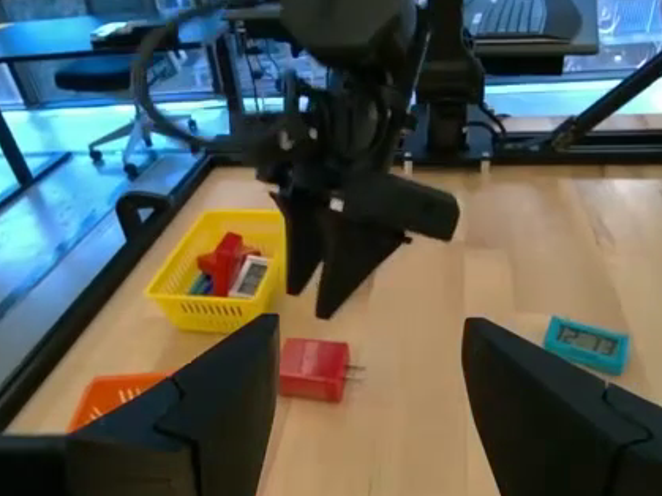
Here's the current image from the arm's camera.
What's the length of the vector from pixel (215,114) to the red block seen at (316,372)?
325 cm
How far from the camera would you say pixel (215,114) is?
341 cm
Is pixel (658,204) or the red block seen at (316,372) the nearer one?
the red block seen at (316,372)
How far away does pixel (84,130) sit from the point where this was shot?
350 cm
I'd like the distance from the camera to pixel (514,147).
72 cm
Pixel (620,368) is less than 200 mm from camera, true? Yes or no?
no
